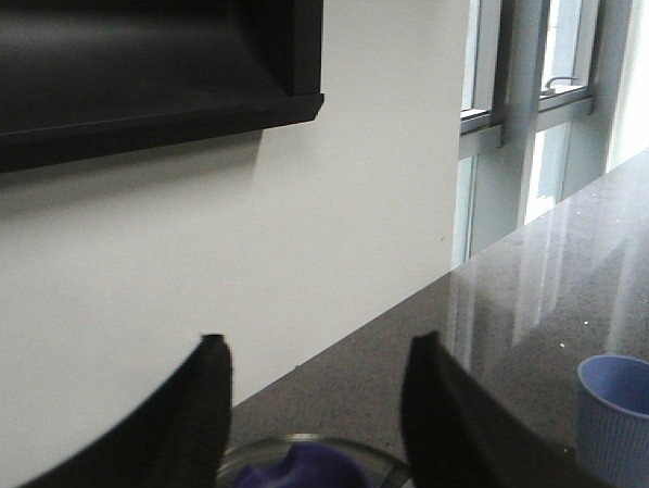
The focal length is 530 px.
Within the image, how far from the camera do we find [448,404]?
0.277ft

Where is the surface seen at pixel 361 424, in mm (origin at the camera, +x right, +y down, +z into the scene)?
(38, 183, 555)

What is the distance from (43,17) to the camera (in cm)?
30.8

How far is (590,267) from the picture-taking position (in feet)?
2.89

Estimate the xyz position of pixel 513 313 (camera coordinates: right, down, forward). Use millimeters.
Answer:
(263, 96, 752)

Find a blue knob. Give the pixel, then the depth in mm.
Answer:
(301,476), 245 mm

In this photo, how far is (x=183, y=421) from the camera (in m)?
0.08

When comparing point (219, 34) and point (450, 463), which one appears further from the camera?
point (219, 34)

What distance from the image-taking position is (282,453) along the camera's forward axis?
1.022 feet

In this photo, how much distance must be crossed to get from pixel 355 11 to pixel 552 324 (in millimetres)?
481

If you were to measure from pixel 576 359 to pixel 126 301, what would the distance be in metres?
0.52

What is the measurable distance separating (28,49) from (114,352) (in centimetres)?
24.5

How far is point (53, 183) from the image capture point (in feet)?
1.20

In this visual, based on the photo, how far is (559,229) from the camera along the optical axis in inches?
40.75

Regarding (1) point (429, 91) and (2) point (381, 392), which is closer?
(2) point (381, 392)

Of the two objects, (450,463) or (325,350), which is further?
(325,350)

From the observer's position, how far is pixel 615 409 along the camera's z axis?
1.376 feet

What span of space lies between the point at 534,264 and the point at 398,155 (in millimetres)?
366
